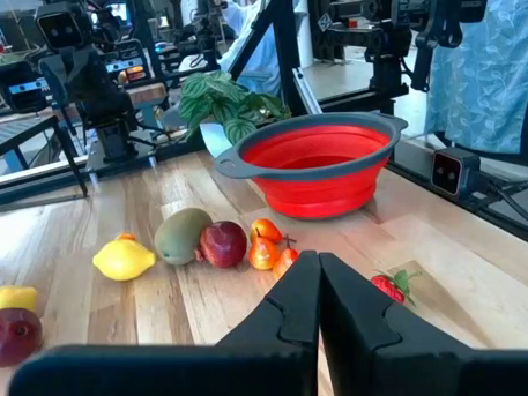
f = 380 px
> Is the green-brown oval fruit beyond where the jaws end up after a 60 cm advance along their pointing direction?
no
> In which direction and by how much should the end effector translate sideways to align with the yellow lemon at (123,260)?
Estimate: 18.0 cm to the left.
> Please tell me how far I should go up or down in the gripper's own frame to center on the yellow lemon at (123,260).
You'd move 12.5 cm down.
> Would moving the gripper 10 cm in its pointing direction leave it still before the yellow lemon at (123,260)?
yes
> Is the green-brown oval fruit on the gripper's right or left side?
That's left.
